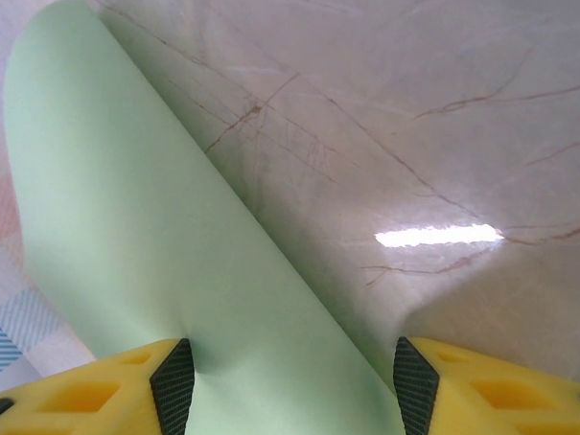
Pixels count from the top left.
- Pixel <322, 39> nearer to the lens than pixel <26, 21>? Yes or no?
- Yes
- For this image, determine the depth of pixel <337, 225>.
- 8.8 centimetres from the camera.
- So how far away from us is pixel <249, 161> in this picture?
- Looks like 9.3 centimetres.
